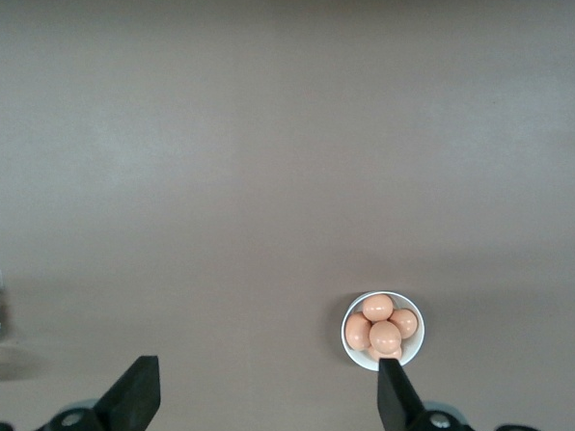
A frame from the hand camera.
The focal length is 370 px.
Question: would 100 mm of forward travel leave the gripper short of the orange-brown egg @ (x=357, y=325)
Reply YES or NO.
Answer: YES

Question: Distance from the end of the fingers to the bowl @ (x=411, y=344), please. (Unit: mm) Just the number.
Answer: 428

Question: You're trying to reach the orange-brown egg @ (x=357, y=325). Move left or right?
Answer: right

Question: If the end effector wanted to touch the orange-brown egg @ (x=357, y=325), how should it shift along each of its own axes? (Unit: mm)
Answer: right: 100 / down: 117 / forward: 352

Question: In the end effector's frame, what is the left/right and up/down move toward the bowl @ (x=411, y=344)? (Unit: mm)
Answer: right: 180 / down: 149

